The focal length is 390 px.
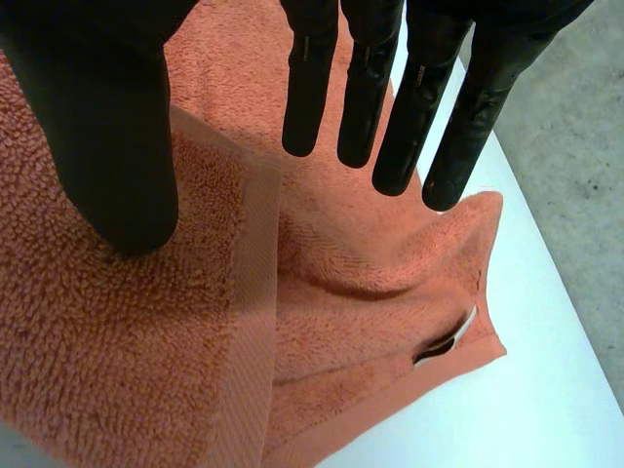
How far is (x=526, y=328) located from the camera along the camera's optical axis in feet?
1.242

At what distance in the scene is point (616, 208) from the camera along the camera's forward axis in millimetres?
460

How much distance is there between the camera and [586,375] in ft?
1.410

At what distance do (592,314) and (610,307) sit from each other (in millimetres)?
21

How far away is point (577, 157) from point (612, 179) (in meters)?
0.048

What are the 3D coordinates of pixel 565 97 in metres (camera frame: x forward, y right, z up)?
(0.499, 0.336, 0.174)

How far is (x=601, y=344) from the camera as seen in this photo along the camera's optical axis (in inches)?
18.48

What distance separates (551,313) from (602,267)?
10.4 centimetres

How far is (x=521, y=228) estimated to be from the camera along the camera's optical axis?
1.571ft

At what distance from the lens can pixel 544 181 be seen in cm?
51.5

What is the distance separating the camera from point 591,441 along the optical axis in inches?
14.54

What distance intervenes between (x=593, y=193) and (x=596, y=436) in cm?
27.8

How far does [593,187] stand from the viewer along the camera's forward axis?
476 millimetres

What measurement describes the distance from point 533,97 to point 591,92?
0.066m

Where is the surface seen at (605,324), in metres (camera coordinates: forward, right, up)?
(0.466, 0.365, -0.115)

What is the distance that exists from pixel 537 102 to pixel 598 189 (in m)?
0.141

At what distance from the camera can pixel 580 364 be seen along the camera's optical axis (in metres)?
0.431

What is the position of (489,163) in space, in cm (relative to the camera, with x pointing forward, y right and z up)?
(49.8, 23.6, 8.8)
